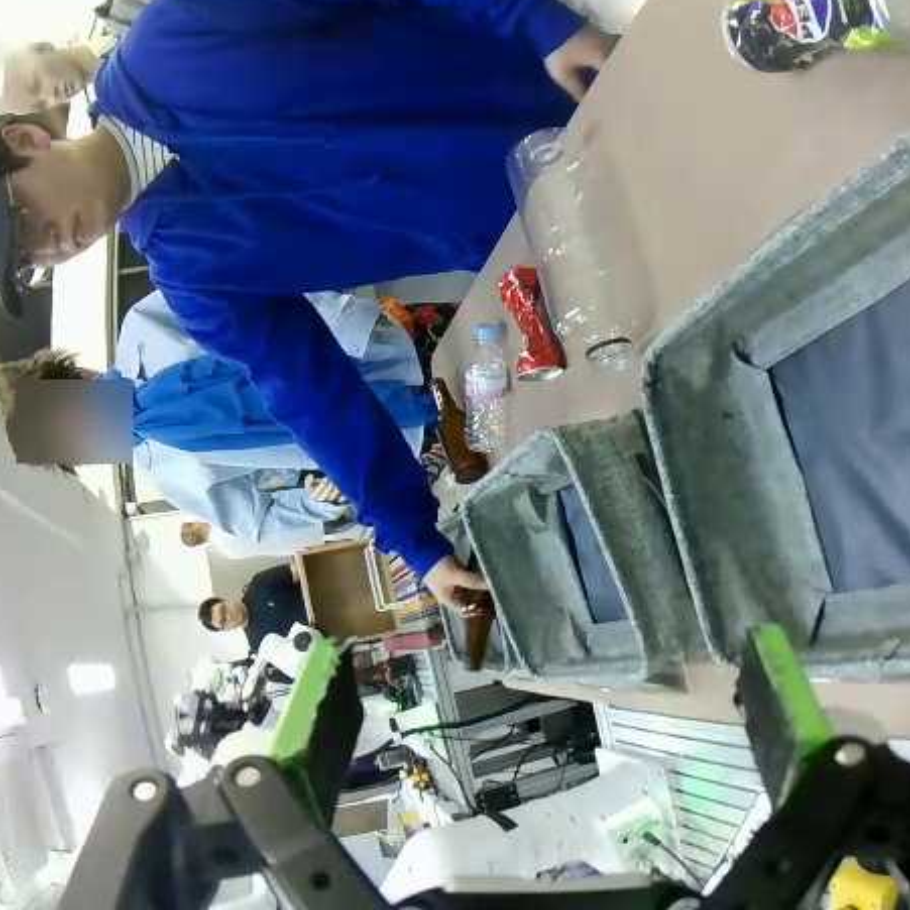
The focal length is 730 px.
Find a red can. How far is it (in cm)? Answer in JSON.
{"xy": [541, 360], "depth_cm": 79.0}
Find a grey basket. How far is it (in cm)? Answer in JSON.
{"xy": [743, 394], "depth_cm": 49.6}
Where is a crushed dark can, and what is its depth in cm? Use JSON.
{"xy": [864, 3], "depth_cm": 28.9}
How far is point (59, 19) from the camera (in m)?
2.509
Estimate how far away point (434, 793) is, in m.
2.460
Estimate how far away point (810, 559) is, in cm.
46.1
